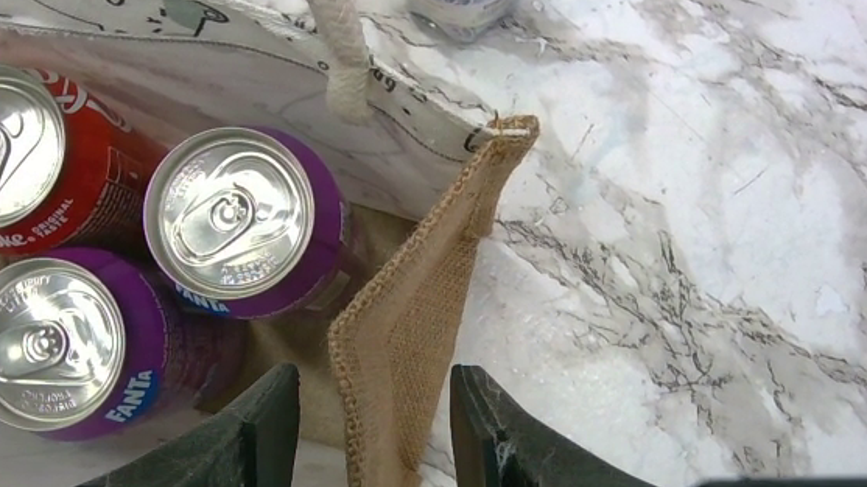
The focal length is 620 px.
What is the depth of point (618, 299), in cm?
29.6
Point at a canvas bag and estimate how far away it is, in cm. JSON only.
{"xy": [190, 59], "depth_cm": 19.1}
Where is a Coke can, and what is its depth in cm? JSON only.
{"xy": [17, 157], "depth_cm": 19.2}
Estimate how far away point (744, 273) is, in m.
0.294
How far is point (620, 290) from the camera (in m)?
0.297
